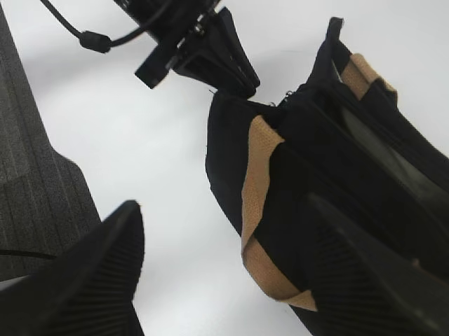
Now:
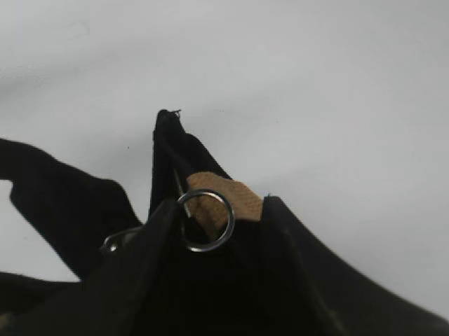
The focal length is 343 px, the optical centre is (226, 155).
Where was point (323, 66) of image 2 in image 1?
[378, 10]
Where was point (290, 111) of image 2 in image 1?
[352, 49]
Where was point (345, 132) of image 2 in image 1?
[400, 63]
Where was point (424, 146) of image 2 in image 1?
out of view
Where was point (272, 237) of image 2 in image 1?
on the gripper
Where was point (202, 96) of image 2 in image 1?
[278, 42]
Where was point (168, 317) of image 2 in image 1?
on the gripper
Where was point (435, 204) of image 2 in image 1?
out of view
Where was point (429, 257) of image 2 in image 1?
out of view
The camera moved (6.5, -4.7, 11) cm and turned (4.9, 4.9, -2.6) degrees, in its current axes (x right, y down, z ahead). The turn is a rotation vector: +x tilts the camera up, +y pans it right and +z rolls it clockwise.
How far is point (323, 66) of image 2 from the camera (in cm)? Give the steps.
Same point in image 1: (378, 10)
Lens distortion: small
Corrected for the turn = (378, 10) rotated by (-4.9, -4.9, 2.6) degrees = (345, 53)
Disparity in x = 345 - 323 = 22 px
Pixels from centre = 345 - 226 = 119 px
Depth = (focal length * move right - pixels from centre * move ahead) / disparity = (343 * 6.5 - 119 * 11) / 22 = (2229.5 - 1309) / 22 = 920.5 / 22 = 41.8 cm
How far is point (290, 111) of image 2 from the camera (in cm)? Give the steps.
Same point in image 1: (352, 49)
Lens distortion: small
Corrected for the turn = (352, 49) rotated by (-4.9, -4.9, 2.6) degrees = (321, 88)
Disparity in x = 321 - 290 = 31 px
Pixels from centre = 321 - 226 = 95 px
Depth = (focal length * move right - pixels from centre * move ahead) / disparity = (343 * 6.5 - 95 * 11) / 31 = (2229.5 - 1045) / 31 = 1184.5 / 31 = 38.2 cm
